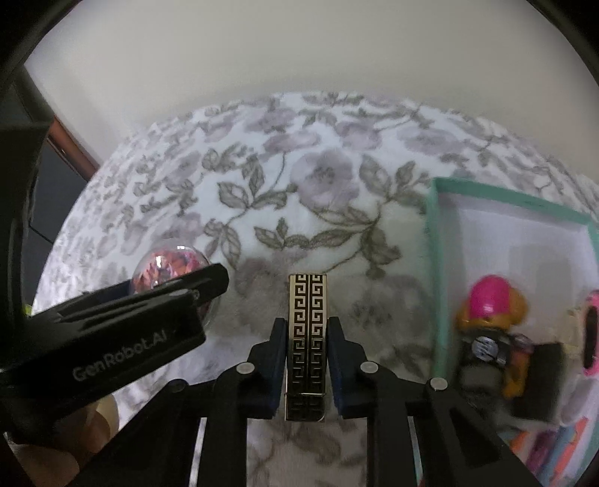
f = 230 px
Q1. For the log: distance between the spot at pixel <178, 94> and the capsule at <168, 268>?
[A] 19.9 inches
[B] 28.4 inches
A1. [A] 19.9 inches

Q2. What's the distance from my viewpoint to the capsule at <168, 268>?
[A] 5.2 inches
[B] 3.2 inches
A2. [A] 5.2 inches

Q3. I'd like the distance from the camera to the spot at pixel <246, 220>.
[A] 13.8 inches
[B] 7.8 inches
A3. [B] 7.8 inches

Q4. Figure out whether the spot at pixel <316, 230> or the spot at pixel <245, 87> is nearer the camera.
[A] the spot at pixel <316, 230>
[B] the spot at pixel <245, 87>
A4. [A] the spot at pixel <316, 230>

Q5. What's the camera's distance to the spot at pixel <178, 94>?
[A] 27.2 inches
[B] 14.5 inches
A5. [B] 14.5 inches

Q6. What is the distance between the camera and the spot at pixel <439, 200>?
[A] 6.2 inches
[B] 9.8 inches
A6. [A] 6.2 inches

Q7. In this picture, how far from the camera is the spot at pixel <166, 390>?
[A] 2.4 inches
[B] 4.1 inches
A7. [A] 2.4 inches

